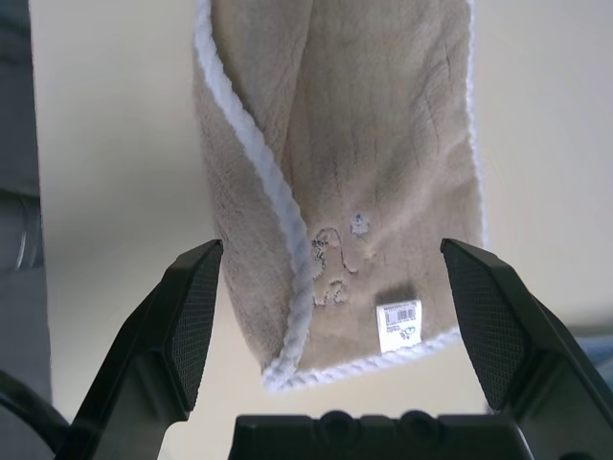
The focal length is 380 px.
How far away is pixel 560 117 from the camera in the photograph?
0.224m

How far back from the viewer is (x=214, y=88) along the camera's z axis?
0.173m

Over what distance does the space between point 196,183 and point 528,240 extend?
0.672 ft

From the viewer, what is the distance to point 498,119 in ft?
0.720

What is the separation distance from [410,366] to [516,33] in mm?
207

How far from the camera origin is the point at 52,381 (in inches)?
7.59

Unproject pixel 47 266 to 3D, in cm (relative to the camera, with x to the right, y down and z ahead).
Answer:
(-12.7, 1.9, 18.6)

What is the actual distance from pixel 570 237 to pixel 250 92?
0.222 metres

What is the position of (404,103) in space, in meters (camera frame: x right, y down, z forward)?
(0.058, -0.071, 0.214)

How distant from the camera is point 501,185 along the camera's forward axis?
0.228 metres

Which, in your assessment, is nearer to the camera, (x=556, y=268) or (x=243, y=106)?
(x=243, y=106)

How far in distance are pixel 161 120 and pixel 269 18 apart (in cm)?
7.0

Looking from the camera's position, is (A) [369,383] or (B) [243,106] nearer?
(B) [243,106]

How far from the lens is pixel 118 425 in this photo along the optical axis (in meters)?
0.069

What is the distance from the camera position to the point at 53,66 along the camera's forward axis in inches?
6.82

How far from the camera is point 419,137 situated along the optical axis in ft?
0.711

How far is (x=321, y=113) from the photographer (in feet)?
0.675

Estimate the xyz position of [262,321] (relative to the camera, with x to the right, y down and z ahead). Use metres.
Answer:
(-0.020, 0.048, 0.196)

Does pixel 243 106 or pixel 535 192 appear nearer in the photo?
pixel 243 106

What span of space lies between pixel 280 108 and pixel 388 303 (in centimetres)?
12.4

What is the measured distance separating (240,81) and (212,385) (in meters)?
0.161
